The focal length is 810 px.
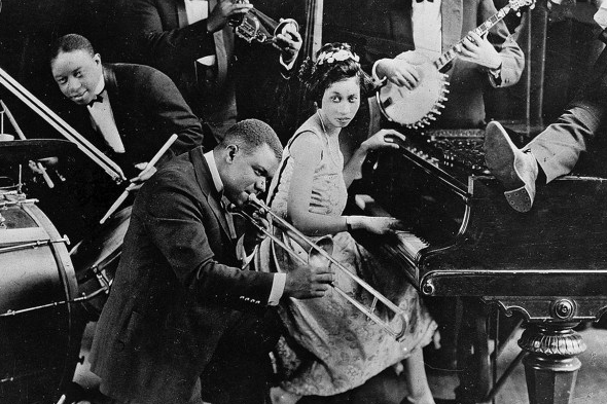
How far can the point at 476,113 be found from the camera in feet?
11.3

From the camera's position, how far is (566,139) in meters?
3.36

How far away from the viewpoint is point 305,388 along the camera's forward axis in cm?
337

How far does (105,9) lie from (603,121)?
213cm

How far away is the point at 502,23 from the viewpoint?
345 centimetres

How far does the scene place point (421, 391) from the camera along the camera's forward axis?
3.44m

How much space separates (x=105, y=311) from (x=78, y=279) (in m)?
0.19

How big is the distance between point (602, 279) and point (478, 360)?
632 millimetres

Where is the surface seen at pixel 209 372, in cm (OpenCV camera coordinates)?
(-39, 71, 334)

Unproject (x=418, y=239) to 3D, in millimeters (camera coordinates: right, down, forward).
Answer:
(462, 149, 3300)

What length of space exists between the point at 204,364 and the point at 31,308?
2.36ft

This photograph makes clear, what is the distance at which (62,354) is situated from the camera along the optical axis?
3227 mm

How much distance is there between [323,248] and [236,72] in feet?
2.72

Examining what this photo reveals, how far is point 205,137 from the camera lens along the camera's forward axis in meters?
3.40

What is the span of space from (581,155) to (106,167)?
1.96m

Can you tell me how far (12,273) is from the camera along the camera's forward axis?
10.2 ft

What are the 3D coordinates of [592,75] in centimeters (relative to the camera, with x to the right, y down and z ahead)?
(121, -53, 345)

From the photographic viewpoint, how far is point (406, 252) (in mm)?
3283
